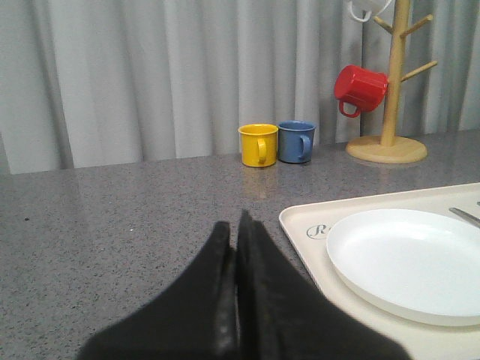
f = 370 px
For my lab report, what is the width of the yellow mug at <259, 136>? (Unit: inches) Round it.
3in.

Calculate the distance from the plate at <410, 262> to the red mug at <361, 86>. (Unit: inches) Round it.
14in.

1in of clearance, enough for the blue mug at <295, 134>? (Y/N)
N.

